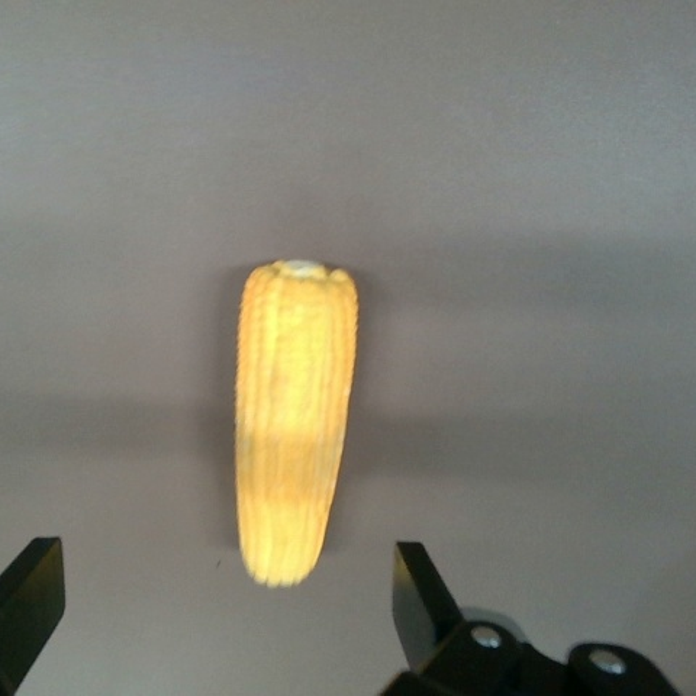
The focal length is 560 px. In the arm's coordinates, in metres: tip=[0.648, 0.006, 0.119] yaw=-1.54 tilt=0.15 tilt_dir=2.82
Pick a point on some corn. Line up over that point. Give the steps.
Corn: at (295, 421)
Spot straight below the gripper: (252, 441)
Offset right in the image ≈ 0.017 m
Offset up in the image ≈ 0.010 m
Image right, in the arm's axes = (cos(yaw), sin(yaw)) = (cos(-1.54), sin(-1.54)) = (0.031, -1.000)
Image up, in the arm's axes = (-sin(yaw), cos(yaw)) = (1.000, 0.031)
Move = offset right × image right + offset up × image up = 0.017 × (0.031, -1.000) + 0.010 × (1.000, 0.031) = (0.011, -0.017) m
Target = tip + move = (0.648, 0.006) + (0.011, -0.017) = (0.659, -0.011) m
Length of the move = √(0.011² + (-0.017)²) = 0.02025 m
Lined up already (within 0.02 m)? 0.02025 ≥ 0.02, so no
